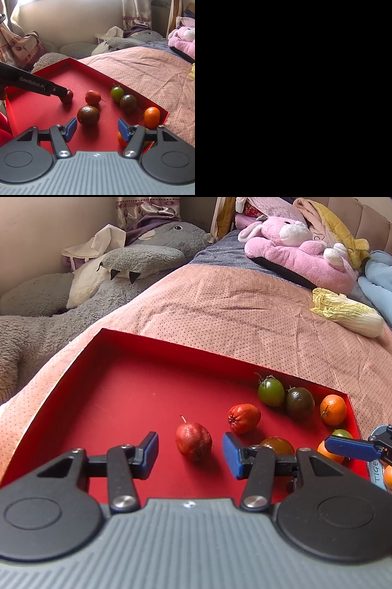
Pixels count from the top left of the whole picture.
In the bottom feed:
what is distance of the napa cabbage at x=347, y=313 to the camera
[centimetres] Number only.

41.3

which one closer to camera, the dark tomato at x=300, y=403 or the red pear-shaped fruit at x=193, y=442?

red pear-shaped fruit

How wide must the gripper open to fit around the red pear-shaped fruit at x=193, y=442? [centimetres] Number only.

3.3

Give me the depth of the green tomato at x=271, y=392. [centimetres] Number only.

23.7

